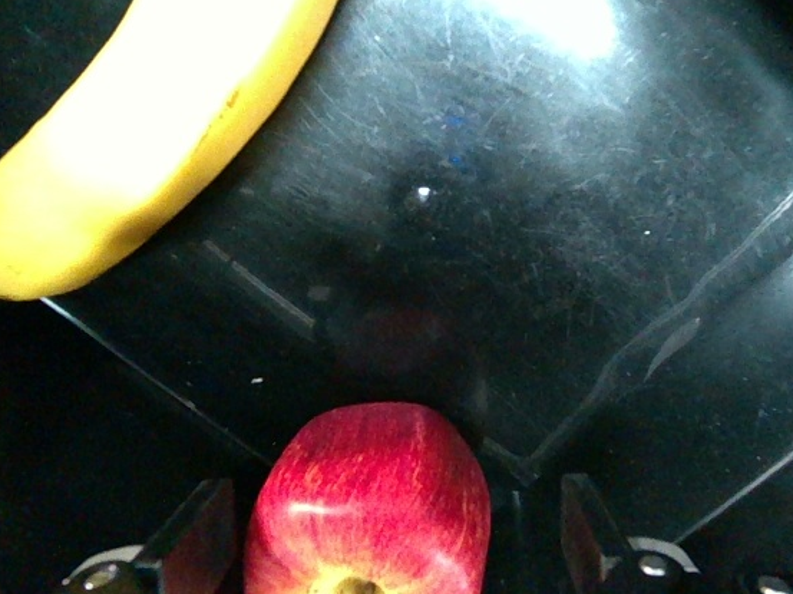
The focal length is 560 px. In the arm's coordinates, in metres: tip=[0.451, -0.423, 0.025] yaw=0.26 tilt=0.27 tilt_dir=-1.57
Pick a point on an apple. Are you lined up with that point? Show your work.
Apple: pixel (369, 517)
Spot straight below the gripper: (401, 489)
Gap right in the image ≈ -0.004 m
Gap up in the image ≈ 0.011 m (as if seen from straight overhead; perspective puts the point's pixel below the landing spot)
Image right, in the arm's axes = (cos(yaw), sin(yaw)) = (cos(0.26), sin(0.26)) = (0.966, 0.257)
Image up, in the arm's axes = (-sin(yaw), cos(yaw)) = (-0.257, 0.966)
Move = gap right × image right + gap up × image up = -0.004 × (0.966, 0.257) + 0.011 × (-0.257, 0.966) = (-0.007, 0.010) m
New position = tip + move = (0.451, -0.423) + (-0.007, 0.010) = (0.444, -0.413) m
Length of the move = √((-0.007)² + 0.010²) = 0.012 m
Lined up (within 0.02 m)? 0.012 < 0.02, so yes
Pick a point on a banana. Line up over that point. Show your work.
Banana: pixel (158, 114)
Spot straight below the gripper: (401, 489)
Gap right in the image ≈ -0.052 m
Gap up in the image ≈ 0.108 m
Image right, in the arm's axes = (cos(yaw), sin(yaw)) = (cos(0.26), sin(0.26)) = (0.966, 0.257)
Image up, in the arm's axes = (-sin(yaw), cos(yaw)) = (-0.257, 0.966)
Move = gap right × image right + gap up × image up = -0.052 × (0.966, 0.257) + 0.108 × (-0.257, 0.966) = (-0.078, 0.091) m
New position = tip + move = (0.451, -0.423) + (-0.078, 0.091) = (0.373, -0.332) m
Length of the move = √((-0.078)² + 0.091²) = 0.120 m
Already lined up (within 0.02 m)? 0.120 ≥ 0.02, so no
